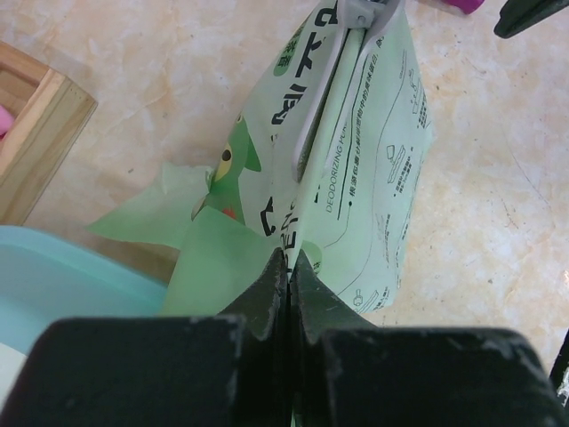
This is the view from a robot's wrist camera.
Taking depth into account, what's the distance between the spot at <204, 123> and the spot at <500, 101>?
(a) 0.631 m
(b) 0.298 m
b
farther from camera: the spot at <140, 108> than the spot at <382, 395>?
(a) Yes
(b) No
a
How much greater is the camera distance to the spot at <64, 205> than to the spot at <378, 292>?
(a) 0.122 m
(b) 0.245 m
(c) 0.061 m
a
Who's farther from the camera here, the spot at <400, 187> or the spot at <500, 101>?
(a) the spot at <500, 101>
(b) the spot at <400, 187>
a
